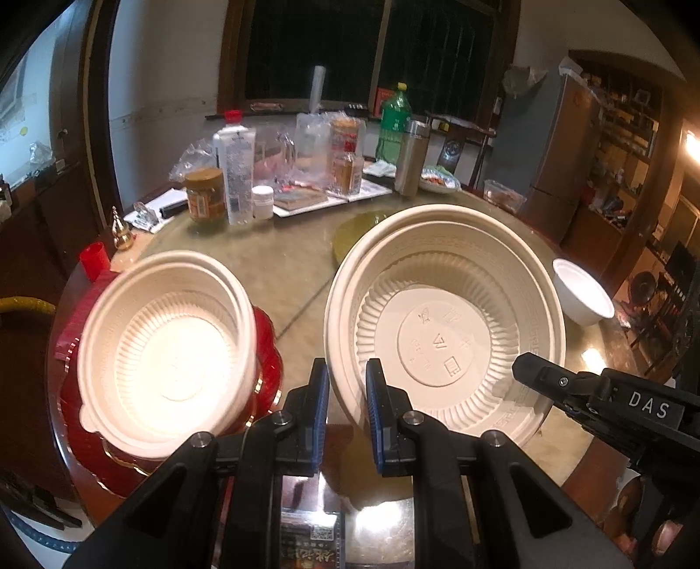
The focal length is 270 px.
* **real distance the point at 275,137 to the point at 187,151 (cm):** 31.9
* **real distance the point at 377,419 to the point at 135,171 (cm):** 195.6
* **real distance the point at 344,392 to the point at 132,354 (cm):** 17.7
* **distance camera to the point at 187,151 (cm):** 54.1
